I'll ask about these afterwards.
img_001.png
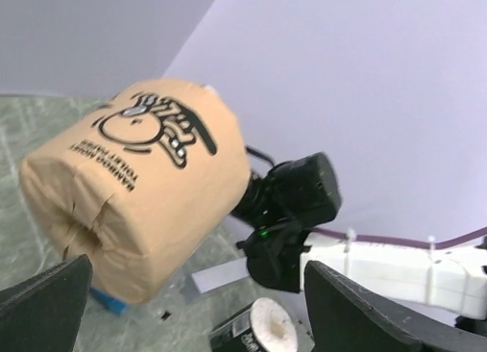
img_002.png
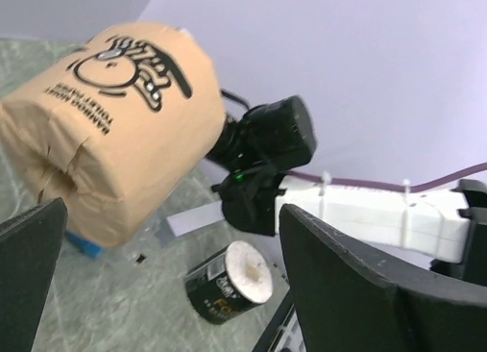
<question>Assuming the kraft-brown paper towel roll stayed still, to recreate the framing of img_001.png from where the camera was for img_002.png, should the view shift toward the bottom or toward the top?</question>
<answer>toward the top</answer>
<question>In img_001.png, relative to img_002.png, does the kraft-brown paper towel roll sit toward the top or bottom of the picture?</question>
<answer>bottom</answer>
